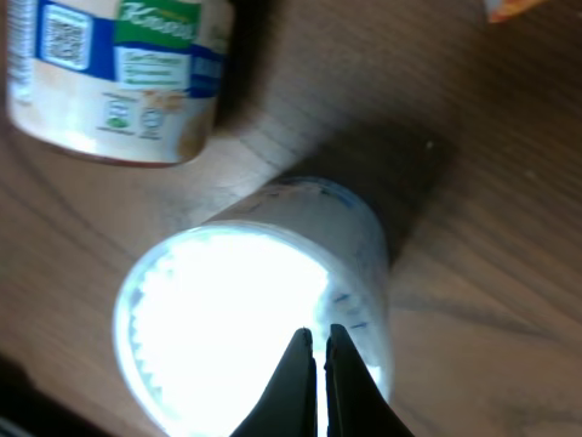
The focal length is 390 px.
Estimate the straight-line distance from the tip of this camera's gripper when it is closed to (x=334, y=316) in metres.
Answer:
0.01

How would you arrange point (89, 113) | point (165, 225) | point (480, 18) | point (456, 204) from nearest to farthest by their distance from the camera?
point (89, 113) → point (480, 18) → point (456, 204) → point (165, 225)

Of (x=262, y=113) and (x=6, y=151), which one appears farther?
(x=6, y=151)

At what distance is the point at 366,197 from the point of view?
6.68 inches

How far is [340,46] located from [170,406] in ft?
0.46

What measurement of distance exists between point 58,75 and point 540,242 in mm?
182

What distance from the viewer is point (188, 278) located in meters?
0.10

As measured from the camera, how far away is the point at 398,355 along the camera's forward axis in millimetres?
187

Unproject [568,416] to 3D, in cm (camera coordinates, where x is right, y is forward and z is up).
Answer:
(12.9, 17.4, -9.2)

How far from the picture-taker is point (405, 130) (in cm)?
15.8

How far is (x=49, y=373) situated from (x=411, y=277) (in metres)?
0.23

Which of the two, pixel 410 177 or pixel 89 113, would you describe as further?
pixel 410 177

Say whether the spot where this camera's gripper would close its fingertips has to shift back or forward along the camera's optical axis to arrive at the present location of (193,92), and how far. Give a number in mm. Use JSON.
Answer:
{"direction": "forward", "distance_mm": 37}

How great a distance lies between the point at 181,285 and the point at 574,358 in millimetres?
172

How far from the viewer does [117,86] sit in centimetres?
11.8

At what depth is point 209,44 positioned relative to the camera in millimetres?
130

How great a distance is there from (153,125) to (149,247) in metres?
0.10

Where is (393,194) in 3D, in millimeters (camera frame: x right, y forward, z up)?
(44, 167, 10)

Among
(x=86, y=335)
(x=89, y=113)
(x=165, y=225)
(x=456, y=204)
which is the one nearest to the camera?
(x=89, y=113)

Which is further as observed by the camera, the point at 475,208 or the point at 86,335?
the point at 86,335

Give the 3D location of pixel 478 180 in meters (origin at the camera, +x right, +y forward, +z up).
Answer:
(0.077, 0.156, 0.016)

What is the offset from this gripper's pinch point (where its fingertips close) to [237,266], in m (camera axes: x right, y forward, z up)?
(-0.018, 0.001, 0.023)

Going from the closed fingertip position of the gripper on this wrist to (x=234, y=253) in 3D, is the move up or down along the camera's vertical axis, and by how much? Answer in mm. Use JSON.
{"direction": "up", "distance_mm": 26}

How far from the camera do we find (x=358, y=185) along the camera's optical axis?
0.555ft

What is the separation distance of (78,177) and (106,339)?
9.4 centimetres

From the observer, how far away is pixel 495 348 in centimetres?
17.4

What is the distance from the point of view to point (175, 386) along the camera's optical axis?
0.11 m
